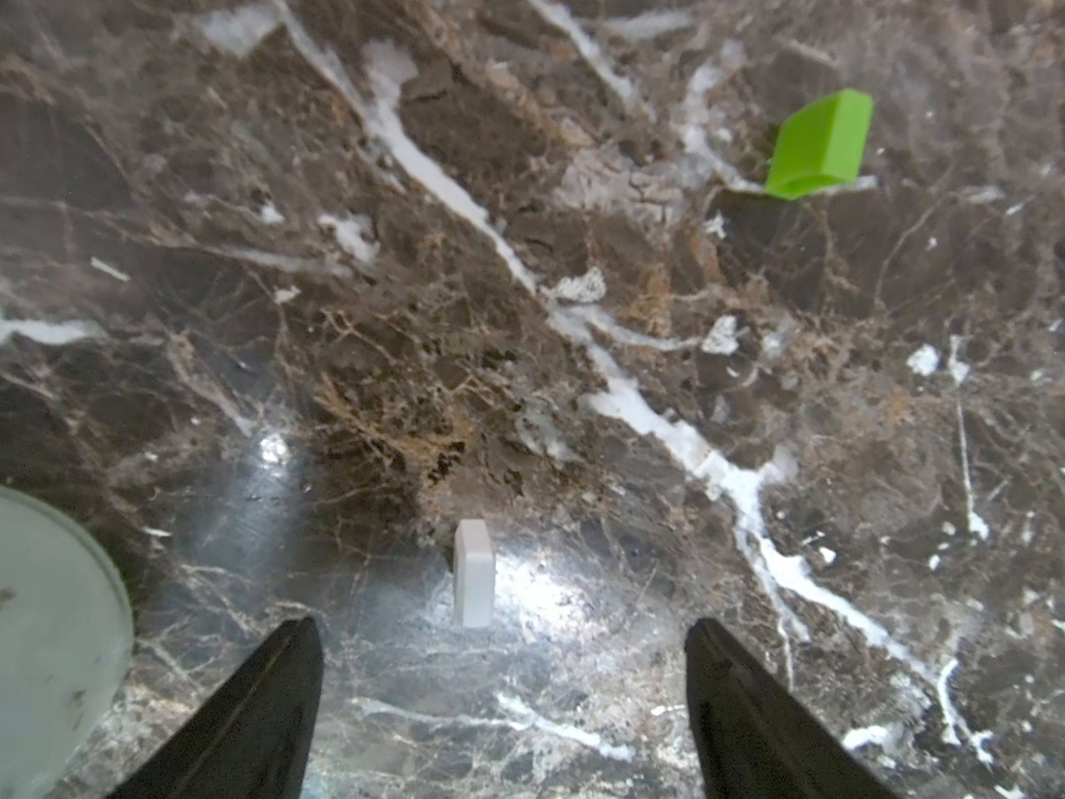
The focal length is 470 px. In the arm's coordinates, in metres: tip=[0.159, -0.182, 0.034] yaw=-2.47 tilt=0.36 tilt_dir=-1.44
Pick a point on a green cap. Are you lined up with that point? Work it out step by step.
Green cap: pixel (822, 137)
Going straight down, the gripper lands at: (483, 594)
Gap right in the picture ≈ 0.072 m
Gap up in the picture ≈ 0.096 m
Picture right, in the arm's axes = (cos(yaw), sin(yaw)) = (cos(-2.47), sin(-2.47)) = (-0.783, -0.622)
Picture up, in the arm's axes = (-sin(yaw), cos(yaw)) = (0.622, -0.783)
Move = gap right × picture right + gap up × picture up = 0.072 × (-0.783, -0.622) + 0.096 × (0.622, -0.783) = (0.003, -0.120) m
Goal = tip + move = (0.159, -0.182) + (0.003, -0.120) = (0.162, -0.302) m
Distance to move = √(0.003² + (-0.120)²) = 0.120 m
Lined up (within 0.02 m)? 0.120 ≥ 0.02, so no
